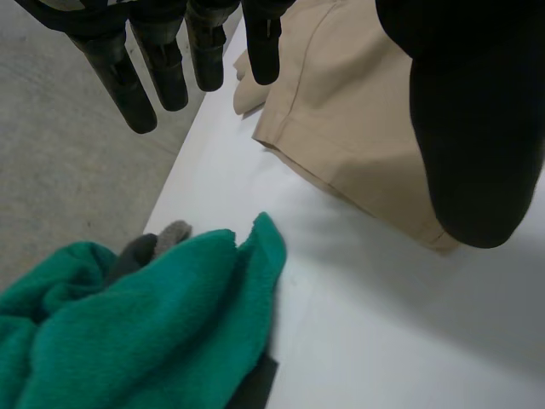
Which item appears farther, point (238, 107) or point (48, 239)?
point (48, 239)

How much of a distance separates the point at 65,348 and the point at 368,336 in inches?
7.02

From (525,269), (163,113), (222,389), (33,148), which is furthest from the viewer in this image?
(163,113)

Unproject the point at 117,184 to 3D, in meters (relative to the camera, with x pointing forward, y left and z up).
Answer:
(0.667, 0.312, 0.046)

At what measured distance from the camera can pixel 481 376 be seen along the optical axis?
0.149 m

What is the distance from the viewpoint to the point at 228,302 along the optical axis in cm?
26.7

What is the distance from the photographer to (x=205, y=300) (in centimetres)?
25.1

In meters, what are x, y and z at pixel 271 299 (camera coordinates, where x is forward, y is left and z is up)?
(0.261, 0.002, -0.072)

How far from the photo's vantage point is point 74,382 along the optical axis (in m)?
0.185

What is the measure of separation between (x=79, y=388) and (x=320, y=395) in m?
0.140

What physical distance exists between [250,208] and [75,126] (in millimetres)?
453

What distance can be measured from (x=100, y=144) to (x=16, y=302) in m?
0.413

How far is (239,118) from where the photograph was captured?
50.2cm

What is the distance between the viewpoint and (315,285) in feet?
0.813

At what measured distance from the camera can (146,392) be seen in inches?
8.02

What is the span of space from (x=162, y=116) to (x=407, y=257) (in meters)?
0.632

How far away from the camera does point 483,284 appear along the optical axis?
0.536ft

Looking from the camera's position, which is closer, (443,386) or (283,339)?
(443,386)

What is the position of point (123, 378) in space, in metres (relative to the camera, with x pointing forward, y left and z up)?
(0.197, 0.089, -0.102)

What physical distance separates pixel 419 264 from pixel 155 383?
0.177 metres

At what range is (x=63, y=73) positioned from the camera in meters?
0.602

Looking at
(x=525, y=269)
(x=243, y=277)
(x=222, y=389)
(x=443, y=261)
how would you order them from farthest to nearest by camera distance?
(x=243, y=277)
(x=222, y=389)
(x=443, y=261)
(x=525, y=269)

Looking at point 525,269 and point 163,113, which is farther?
point 163,113
